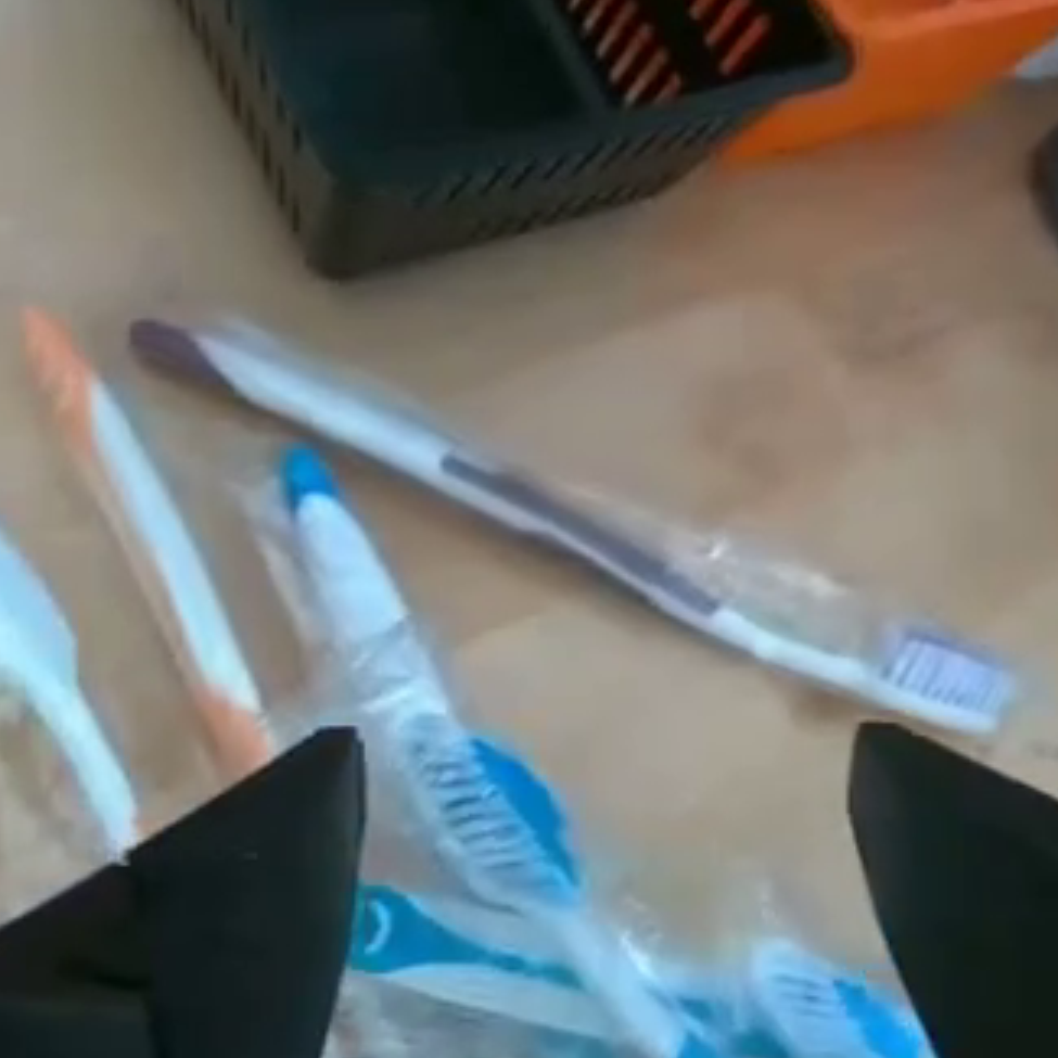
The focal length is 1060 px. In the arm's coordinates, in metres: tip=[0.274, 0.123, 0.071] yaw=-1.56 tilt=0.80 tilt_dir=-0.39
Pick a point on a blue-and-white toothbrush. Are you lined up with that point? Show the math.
Blue-and-white toothbrush: at (483, 799)
Where the gripper would land if lowered straight down: (417, 837)
Offset right in the picture ≈ 0.009 m
Offset up in the picture ≈ 0.006 m
Picture right, in the arm's axes = (cos(yaw), sin(yaw)) = (cos(-1.56), sin(-1.56)) = (0.011, -1.000)
Picture up, in the arm's axes = (-sin(yaw), cos(yaw)) = (1.000, 0.011)
Move = offset right × picture right + offset up × picture up = 0.009 × (0.011, -1.000) + 0.006 × (1.000, 0.011) = (0.006, -0.009) m
Target = tip + move = (0.274, 0.123) + (0.006, -0.009) = (0.280, 0.114) m
Length of the move = √(0.006² + (-0.009)²) = 0.011 m
Lined up (within 0.02 m)? 0.011 < 0.02, so yes
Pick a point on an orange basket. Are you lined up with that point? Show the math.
Orange basket: at (939, 30)
Where the gripper would land if lowered straight down: (417, 837)
Offset right in the picture ≈ 0.091 m
Offset up in the picture ≈ 0.159 m
Picture right, in the arm's axes = (cos(yaw), sin(yaw)) = (cos(-1.56), sin(-1.56)) = (0.011, -1.000)
Picture up, in the arm's axes = (-sin(yaw), cos(yaw)) = (1.000, 0.011)
Move = offset right × picture right + offset up × picture up = 0.091 × (0.011, -1.000) + 0.159 × (1.000, 0.011) = (0.160, -0.089) m
Target = tip + move = (0.274, 0.123) + (0.160, -0.089) = (0.434, 0.034) m
Length of the move = √(0.160² + (-0.089)²) = 0.183 m
Lined up (within 0.02 m)? 0.183 ≥ 0.02, so no
